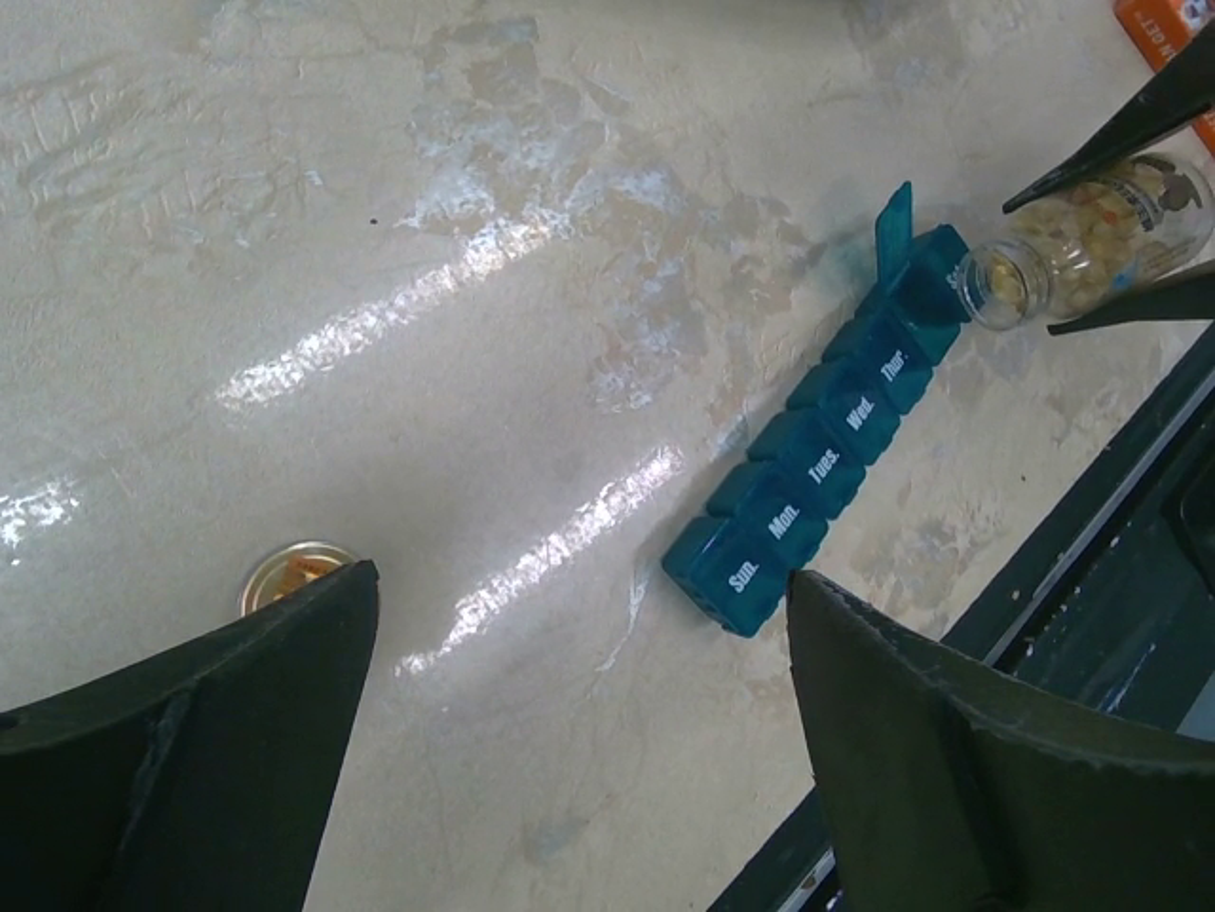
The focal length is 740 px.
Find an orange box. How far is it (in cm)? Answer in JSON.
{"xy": [1166, 37], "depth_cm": 42.4}
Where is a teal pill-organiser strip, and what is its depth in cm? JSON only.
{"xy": [735, 555], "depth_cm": 26.5}
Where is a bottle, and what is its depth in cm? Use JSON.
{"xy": [1115, 232], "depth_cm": 27.5}
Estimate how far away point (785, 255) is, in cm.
31.1
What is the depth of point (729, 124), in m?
0.301
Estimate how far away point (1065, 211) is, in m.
0.280
